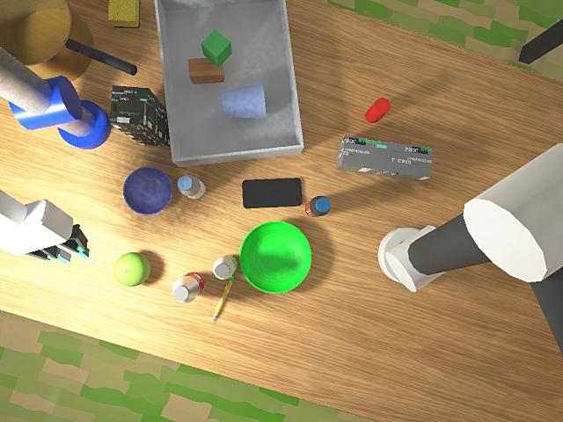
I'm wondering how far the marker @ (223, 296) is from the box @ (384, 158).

502mm

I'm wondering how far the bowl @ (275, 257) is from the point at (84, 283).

463mm

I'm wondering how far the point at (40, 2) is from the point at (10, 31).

101mm

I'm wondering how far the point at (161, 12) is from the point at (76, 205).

504mm

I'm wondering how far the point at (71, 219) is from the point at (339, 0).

1679mm

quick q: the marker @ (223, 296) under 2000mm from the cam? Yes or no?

yes

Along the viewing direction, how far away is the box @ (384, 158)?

864mm

